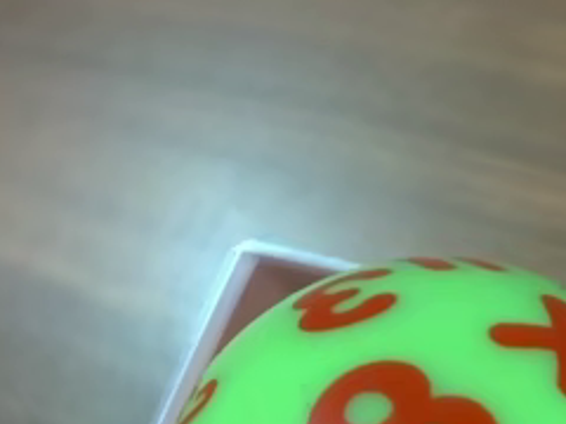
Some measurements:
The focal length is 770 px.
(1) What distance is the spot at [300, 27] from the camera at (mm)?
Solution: 499 mm
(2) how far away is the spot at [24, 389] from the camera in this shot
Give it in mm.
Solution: 442 mm
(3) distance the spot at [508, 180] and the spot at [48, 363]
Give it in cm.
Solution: 26.7 cm
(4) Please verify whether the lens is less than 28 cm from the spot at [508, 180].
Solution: no
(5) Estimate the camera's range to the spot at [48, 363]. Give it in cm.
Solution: 44.5 cm
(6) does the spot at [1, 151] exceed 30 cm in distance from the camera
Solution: yes
